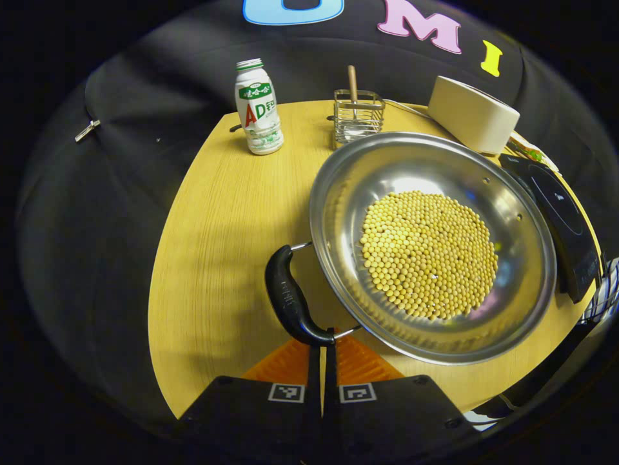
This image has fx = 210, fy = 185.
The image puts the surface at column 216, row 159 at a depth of 34.0 cm.
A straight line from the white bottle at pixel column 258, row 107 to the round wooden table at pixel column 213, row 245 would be 23.2 cm long.
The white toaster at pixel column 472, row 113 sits 25.2 cm from the camera.
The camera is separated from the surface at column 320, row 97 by 52.3 cm.
